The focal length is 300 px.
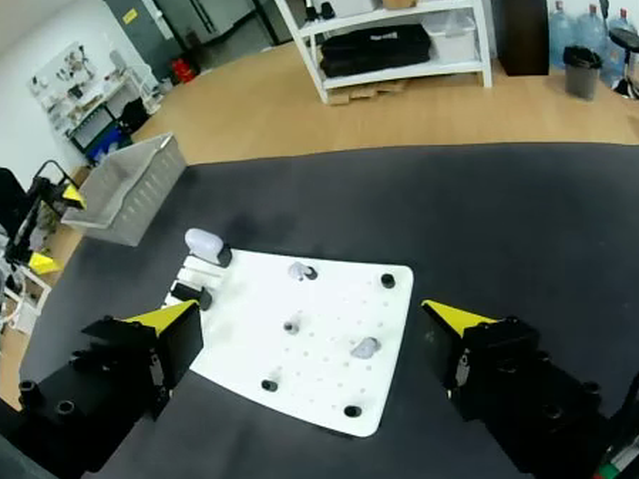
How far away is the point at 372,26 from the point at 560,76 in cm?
139.6

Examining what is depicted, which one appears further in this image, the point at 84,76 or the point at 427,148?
the point at 84,76

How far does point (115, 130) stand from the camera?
11.027 feet

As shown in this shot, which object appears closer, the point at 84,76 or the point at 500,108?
the point at 500,108

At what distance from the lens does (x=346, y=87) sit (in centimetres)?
195.7

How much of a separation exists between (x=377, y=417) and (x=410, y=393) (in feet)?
0.108

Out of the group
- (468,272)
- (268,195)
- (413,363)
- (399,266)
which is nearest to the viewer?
(413,363)

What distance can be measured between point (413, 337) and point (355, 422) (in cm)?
8.8

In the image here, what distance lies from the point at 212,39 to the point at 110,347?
4.851 metres

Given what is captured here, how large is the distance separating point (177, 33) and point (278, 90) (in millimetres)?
2807

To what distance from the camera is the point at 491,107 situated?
1.389 meters

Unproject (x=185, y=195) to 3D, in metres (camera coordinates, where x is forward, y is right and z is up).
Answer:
(0.516, -0.248, 0.077)

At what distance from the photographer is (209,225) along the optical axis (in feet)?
1.435

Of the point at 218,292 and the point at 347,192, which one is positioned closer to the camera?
the point at 218,292

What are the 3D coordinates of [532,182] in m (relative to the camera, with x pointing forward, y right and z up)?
(0.270, 0.238, 0.056)

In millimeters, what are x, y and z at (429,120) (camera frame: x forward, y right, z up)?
(1513, 618, 656)

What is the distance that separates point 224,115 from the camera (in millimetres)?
2555

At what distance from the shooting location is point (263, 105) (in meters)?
2.346

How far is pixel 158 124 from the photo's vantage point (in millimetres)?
3361

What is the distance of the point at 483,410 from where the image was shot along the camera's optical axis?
61mm

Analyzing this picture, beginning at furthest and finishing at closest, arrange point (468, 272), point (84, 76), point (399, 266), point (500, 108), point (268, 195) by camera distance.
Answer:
1. point (84, 76)
2. point (500, 108)
3. point (268, 195)
4. point (399, 266)
5. point (468, 272)

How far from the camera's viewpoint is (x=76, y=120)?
294.3 centimetres

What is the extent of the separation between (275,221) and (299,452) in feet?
0.909
